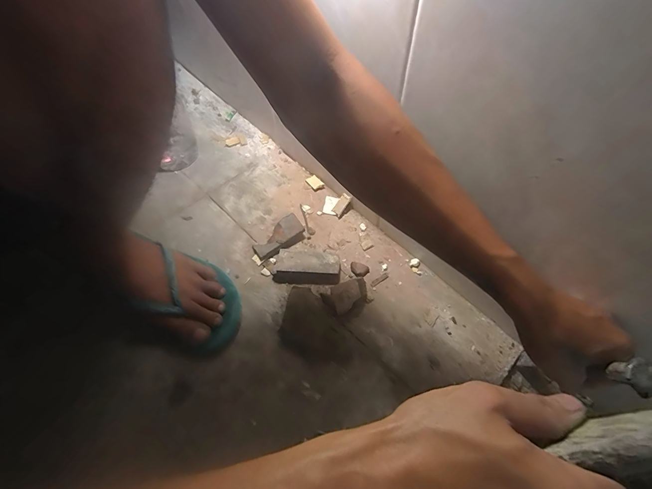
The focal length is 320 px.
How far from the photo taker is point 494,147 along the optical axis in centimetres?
27.7

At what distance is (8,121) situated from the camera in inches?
8.93

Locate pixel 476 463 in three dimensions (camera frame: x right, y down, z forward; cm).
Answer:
(6.7, 9.8, 14.2)

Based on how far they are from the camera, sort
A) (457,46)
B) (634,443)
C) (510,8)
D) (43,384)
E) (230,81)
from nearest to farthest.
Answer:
(634,443) < (510,8) < (457,46) < (43,384) < (230,81)

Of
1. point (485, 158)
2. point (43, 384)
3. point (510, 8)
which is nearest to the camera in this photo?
point (510, 8)

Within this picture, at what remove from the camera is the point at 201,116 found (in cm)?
66.1

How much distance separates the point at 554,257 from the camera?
0.952 feet

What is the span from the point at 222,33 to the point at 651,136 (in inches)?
11.67

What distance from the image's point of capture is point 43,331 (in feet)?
1.319

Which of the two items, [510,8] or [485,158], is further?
[485,158]

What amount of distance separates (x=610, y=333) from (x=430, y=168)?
20.1 cm

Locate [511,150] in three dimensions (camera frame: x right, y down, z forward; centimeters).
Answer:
(15.6, -7.9, 26.8)

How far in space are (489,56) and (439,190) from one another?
10.6cm

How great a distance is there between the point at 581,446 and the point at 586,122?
7.90 inches

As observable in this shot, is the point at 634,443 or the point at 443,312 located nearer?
the point at 634,443

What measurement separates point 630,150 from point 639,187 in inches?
1.07

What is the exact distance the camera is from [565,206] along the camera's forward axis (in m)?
0.262

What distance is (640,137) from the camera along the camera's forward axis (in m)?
0.204

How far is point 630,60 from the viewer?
187 millimetres

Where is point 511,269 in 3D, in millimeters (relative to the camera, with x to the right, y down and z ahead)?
(143, 19, 245)

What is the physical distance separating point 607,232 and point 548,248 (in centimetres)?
4.6

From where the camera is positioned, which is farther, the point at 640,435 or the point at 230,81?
the point at 230,81

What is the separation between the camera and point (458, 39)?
9.81 inches
